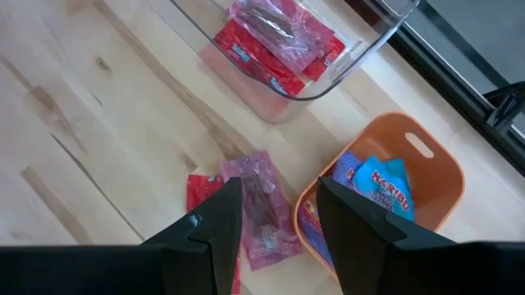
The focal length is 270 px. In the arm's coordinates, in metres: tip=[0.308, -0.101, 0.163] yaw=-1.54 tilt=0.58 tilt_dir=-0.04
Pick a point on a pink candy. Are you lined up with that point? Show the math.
Pink candy: at (262, 209)
Spot straight below the gripper: (263, 200)
Gap right in the picture ≈ 0.000 m
Gap up in the picture ≈ -0.010 m
Picture right, in the arm's axes = (cos(yaw), sin(yaw)) = (cos(-1.54), sin(-1.54)) = (0.031, -1.000)
Picture up, in the arm's axes = (-sin(yaw), cos(yaw)) = (1.000, 0.031)
Move = gap right × picture right + gap up × picture up = 0.000 × (0.031, -1.000) + (-0.010) × (1.000, 0.031) = (-0.010, 0.000) m
New position = tip + move = (0.308, -0.101) + (-0.010, 0.000) = (0.298, -0.101) m
Length of the move = √((-0.010)² + 0.000²) = 0.010 m
Lined up (within 0.02 m)? 0.010 < 0.02, so yes
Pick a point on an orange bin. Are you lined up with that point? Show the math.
Orange bin: at (426, 206)
Spot straight below the gripper: (263, 200)
Gap right in the picture ≈ 0.160 m
Gap up in the picture ≈ -0.006 m
Picture right, in the arm's axes = (cos(yaw), sin(yaw)) = (cos(-1.54), sin(-1.54)) = (0.031, -1.000)
Picture up, in the arm's axes = (-sin(yaw), cos(yaw)) = (1.000, 0.031)
Move = gap right × picture right + gap up × picture up = 0.160 × (0.031, -1.000) + (-0.006) × (1.000, 0.031) = (-0.001, -0.160) m
New position = tip + move = (0.308, -0.101) + (-0.001, -0.160) = (0.307, -0.261) m
Length of the move = √((-0.001)² + (-0.160)²) = 0.160 m
Lined up (within 0.02 m)? 0.160 ≥ 0.02, so no
